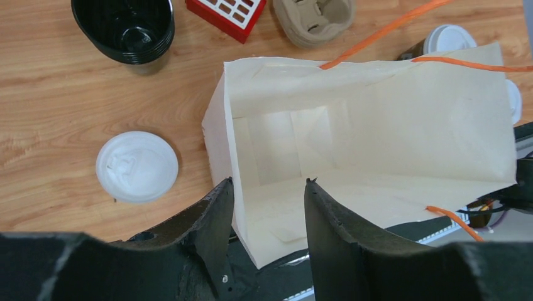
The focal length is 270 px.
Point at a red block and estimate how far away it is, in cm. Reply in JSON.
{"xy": [232, 15], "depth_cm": 38.2}
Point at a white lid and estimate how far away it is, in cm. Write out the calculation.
Pixel: (136, 160)
Endpoints: (137, 132), (137, 202)
Span in the image = 202 - 132 = 70 px
Physical span ≈ 9.0 cm
Depth = focal length × physical span / span in the image = 270 × 9.0 / 70 = 34.7 cm
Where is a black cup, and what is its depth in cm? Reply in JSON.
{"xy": [126, 26], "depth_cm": 33.6}
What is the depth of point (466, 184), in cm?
22.3
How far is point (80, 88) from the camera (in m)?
0.356
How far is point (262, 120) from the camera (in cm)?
42.8
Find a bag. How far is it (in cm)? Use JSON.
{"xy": [393, 128], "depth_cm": 30.7}
